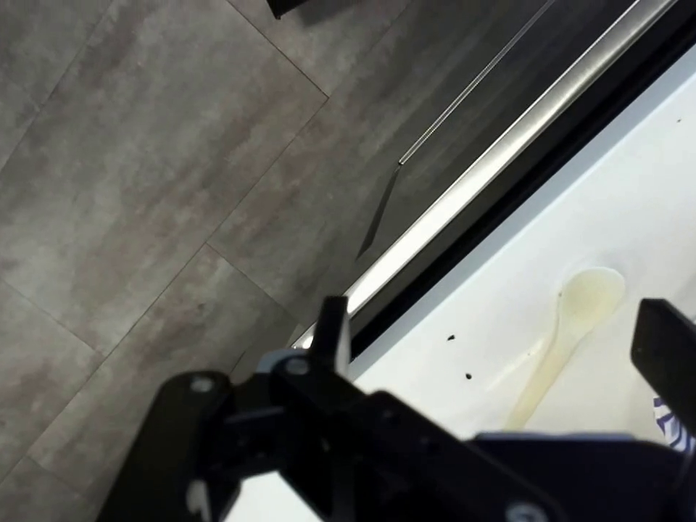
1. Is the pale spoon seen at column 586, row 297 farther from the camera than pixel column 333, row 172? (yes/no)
No.
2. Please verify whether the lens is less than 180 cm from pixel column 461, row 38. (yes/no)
Yes.
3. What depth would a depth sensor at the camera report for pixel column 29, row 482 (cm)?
171.1
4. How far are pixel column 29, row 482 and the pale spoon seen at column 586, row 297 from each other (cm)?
189.6
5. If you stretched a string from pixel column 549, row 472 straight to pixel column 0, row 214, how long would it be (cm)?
158.6
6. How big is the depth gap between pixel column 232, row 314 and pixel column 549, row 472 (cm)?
131.2
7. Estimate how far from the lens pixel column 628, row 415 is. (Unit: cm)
35.5
